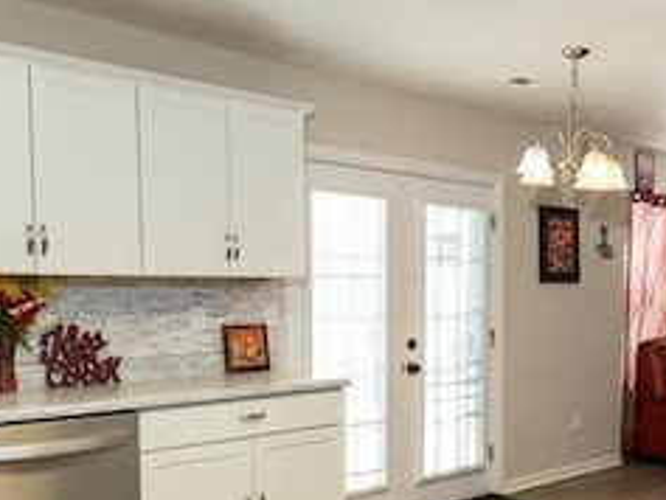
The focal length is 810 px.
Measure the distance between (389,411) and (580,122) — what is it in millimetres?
2333

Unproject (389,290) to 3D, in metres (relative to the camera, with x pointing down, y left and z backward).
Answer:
(0.24, -0.35, -4.69)

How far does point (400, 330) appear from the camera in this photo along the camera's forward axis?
473 centimetres

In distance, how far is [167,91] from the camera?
3.62 m

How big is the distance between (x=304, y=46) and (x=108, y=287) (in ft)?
4.66

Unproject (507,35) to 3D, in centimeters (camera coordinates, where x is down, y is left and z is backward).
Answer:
(-94, -78, -360)

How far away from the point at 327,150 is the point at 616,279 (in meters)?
2.71

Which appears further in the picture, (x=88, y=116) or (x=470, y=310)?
(x=470, y=310)

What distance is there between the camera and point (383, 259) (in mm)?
4668

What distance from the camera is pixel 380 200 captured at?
4667 mm

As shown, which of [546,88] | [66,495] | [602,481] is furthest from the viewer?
[602,481]

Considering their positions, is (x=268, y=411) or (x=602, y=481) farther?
(x=602, y=481)

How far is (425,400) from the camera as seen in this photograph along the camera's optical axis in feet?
15.9

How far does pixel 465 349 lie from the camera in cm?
506

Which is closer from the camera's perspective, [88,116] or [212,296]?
[88,116]

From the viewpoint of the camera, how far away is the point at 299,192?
3.97 m

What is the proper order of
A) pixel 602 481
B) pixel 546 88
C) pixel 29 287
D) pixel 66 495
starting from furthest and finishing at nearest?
pixel 602 481 → pixel 546 88 → pixel 29 287 → pixel 66 495

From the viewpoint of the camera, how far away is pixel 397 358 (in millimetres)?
4702

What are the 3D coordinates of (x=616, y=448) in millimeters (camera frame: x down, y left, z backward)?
(1511, -2169, -5830)

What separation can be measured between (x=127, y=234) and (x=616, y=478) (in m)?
3.76

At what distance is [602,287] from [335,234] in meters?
2.39

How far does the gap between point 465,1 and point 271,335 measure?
6.21 feet

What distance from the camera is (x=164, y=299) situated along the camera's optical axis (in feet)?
12.9
